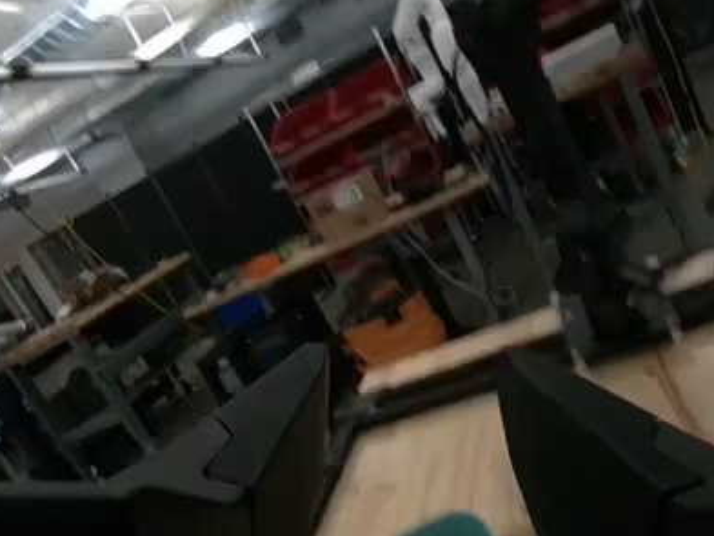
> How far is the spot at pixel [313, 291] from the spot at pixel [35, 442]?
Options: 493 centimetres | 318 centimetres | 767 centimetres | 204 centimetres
204 centimetres
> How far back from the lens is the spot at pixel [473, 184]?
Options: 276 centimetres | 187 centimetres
276 centimetres
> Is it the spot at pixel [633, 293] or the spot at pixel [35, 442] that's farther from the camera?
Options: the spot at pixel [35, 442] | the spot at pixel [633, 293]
the spot at pixel [35, 442]
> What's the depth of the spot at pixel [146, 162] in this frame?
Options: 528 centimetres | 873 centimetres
528 centimetres
